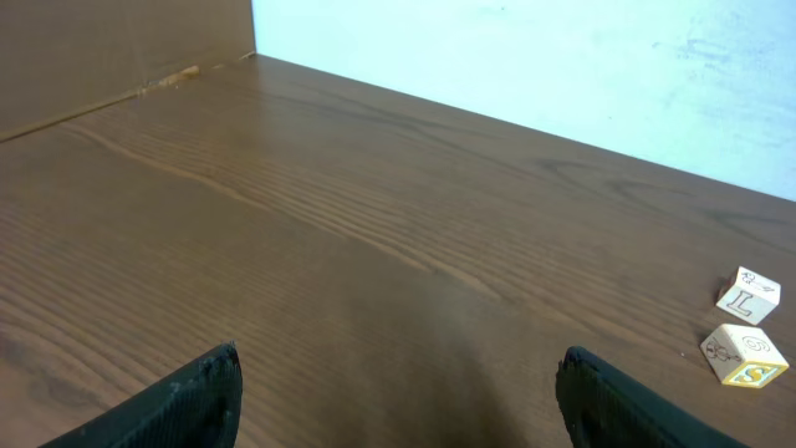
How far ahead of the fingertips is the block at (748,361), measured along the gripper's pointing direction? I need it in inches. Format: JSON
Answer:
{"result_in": 5.0}
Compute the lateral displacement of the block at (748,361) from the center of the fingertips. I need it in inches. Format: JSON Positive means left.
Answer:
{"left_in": -9.1}
